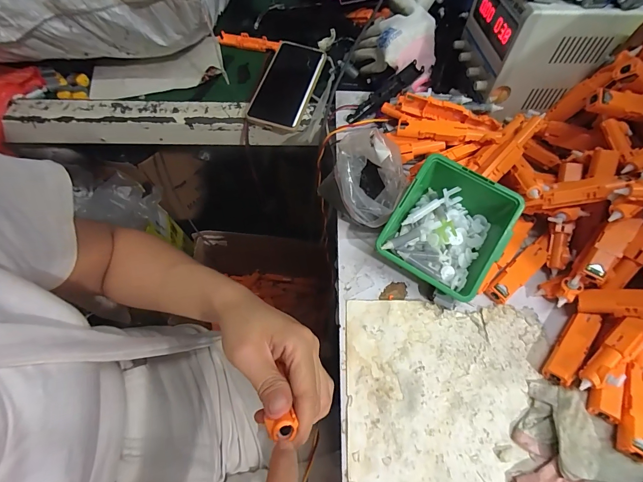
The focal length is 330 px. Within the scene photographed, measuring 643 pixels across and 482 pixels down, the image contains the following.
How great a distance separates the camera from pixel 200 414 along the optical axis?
0.395 metres

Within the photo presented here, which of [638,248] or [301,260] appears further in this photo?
[301,260]

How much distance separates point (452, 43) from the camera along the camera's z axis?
0.444m

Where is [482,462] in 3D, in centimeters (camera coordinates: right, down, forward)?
(14.5, 19.8, 29.9)

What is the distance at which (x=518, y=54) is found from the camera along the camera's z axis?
347 millimetres

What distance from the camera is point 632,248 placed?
0.314 metres

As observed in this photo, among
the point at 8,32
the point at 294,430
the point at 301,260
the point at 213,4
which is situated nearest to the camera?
the point at 294,430

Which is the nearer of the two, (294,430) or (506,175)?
(294,430)

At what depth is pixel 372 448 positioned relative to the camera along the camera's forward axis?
30.5 cm

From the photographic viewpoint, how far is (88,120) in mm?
484

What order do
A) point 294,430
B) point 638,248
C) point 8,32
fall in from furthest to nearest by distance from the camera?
point 8,32 → point 638,248 → point 294,430

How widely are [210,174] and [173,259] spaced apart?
750mm

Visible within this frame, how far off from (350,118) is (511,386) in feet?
1.205

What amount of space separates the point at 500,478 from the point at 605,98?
376 mm

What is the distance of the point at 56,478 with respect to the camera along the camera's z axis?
0.704ft

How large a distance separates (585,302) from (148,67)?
2.252 feet

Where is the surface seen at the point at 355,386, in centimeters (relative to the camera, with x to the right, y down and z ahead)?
(3.4, 14.0, 32.5)

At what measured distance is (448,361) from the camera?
333 mm

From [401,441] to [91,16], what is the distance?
23.27 inches

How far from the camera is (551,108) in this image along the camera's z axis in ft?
1.300

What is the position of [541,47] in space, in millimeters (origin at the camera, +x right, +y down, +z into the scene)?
(235, -206, 341)

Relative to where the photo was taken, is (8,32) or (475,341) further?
(8,32)

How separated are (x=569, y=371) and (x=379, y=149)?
0.927 ft
